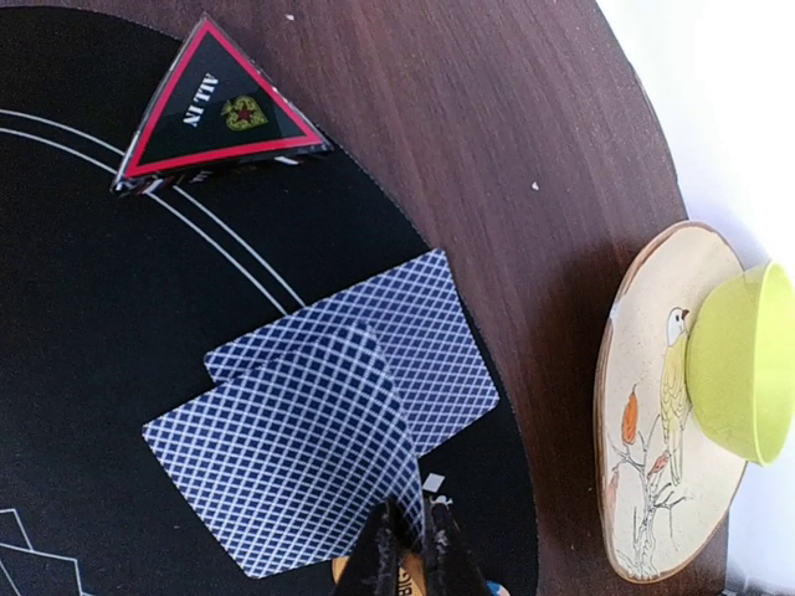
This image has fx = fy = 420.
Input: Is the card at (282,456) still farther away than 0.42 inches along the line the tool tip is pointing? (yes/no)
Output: yes
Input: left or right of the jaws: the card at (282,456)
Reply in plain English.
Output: Relative to the end effector, the card at (282,456) falls on the left.
